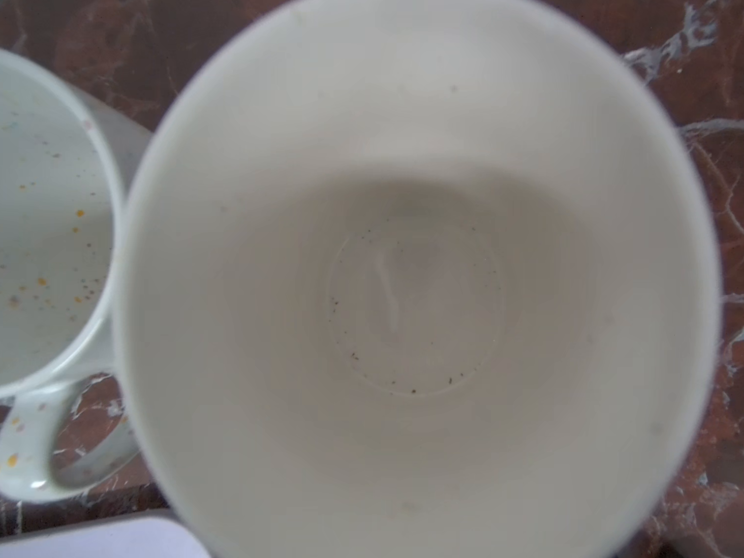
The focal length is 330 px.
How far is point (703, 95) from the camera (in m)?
0.183
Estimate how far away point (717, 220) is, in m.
0.183
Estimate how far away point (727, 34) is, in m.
0.182
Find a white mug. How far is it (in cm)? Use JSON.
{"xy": [40, 152], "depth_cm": 12.6}
